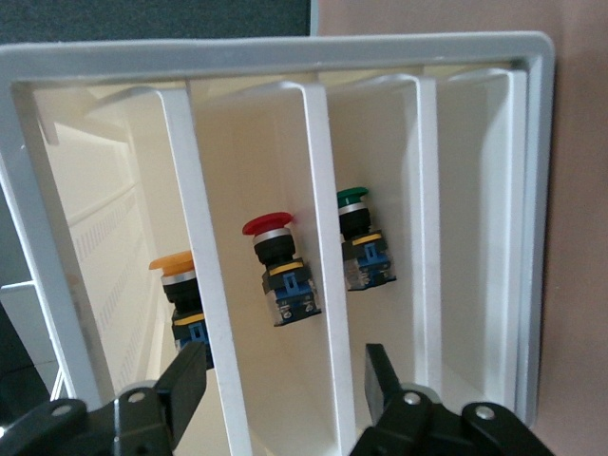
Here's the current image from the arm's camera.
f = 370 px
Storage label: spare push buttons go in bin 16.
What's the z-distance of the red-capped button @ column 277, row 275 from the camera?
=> 25.3 cm
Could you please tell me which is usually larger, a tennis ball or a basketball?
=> A basketball
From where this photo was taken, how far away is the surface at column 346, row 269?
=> 28.4 cm
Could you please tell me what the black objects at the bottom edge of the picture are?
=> The gripper's fingers
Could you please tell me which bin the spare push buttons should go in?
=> The spare push buttons should go in bin 16.
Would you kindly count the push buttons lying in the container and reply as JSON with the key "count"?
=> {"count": 3}
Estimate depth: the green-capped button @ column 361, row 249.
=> 27.7 cm
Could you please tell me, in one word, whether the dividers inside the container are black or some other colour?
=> White
